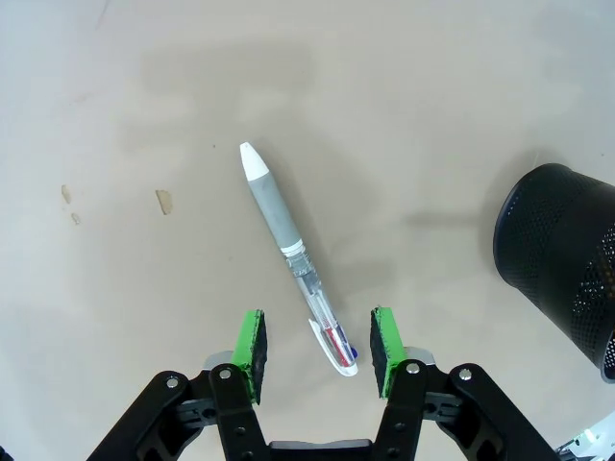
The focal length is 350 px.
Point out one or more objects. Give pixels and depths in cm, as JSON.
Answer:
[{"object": "silver-white pen", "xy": [289, 248], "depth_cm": 15.9}, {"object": "pen holder", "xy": [562, 260], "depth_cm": 12.2}]

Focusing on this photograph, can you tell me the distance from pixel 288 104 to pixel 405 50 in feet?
0.20

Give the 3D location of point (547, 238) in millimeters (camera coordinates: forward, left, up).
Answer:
(134, -111, -2)

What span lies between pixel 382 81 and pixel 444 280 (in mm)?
110

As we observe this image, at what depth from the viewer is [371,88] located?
0.476 feet

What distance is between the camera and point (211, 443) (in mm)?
217

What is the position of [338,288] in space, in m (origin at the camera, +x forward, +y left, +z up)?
(0.178, -0.016, -0.028)

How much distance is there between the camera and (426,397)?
0.318 feet

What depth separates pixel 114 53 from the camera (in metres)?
0.13

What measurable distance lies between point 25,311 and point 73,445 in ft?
0.49

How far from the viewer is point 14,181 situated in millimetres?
144

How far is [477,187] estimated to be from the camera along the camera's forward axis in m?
0.16

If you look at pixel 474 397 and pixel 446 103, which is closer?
pixel 474 397

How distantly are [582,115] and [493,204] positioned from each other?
8.7cm

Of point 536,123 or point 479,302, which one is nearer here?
point 536,123

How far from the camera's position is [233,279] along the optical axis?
0.17 m

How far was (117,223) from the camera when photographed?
0.519ft

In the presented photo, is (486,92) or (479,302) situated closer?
(486,92)
